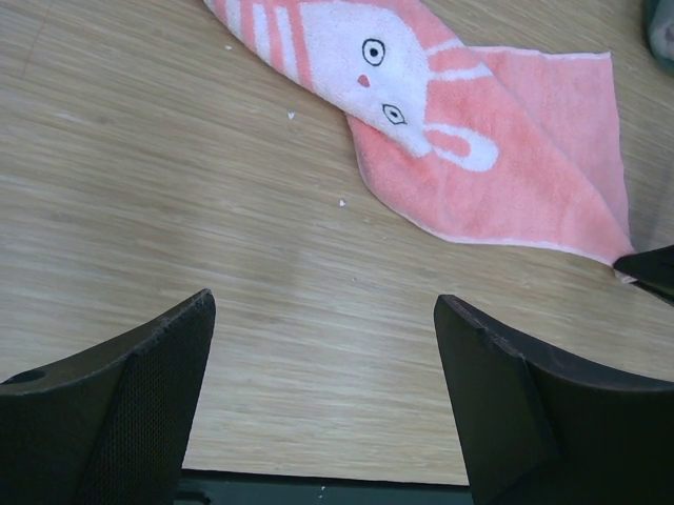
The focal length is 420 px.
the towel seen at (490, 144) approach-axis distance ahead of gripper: 8.9 inches
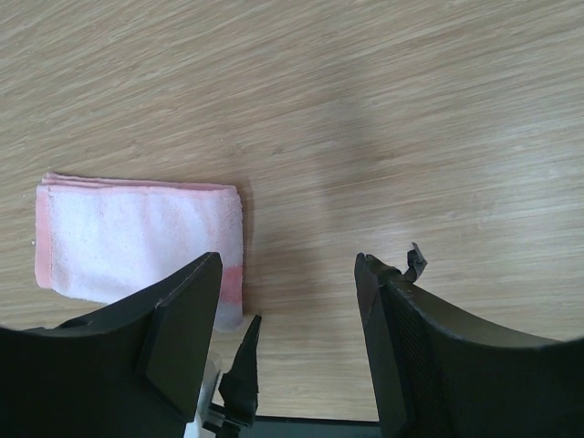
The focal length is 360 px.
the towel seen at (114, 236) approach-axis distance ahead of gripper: 4.8 inches
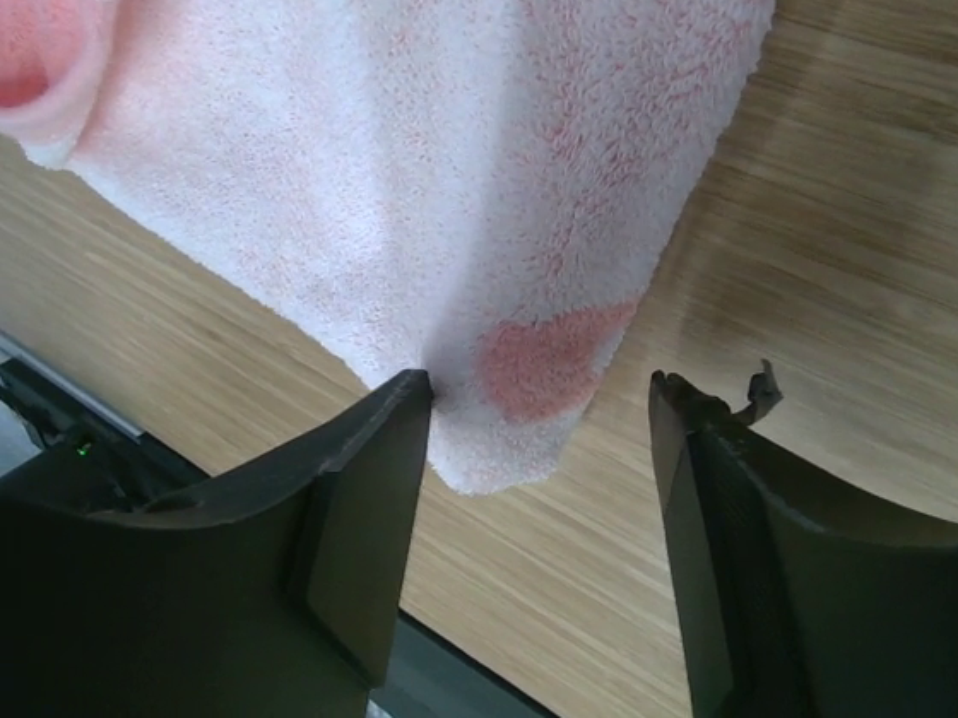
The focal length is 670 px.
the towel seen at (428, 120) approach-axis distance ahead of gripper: 1.2 inches
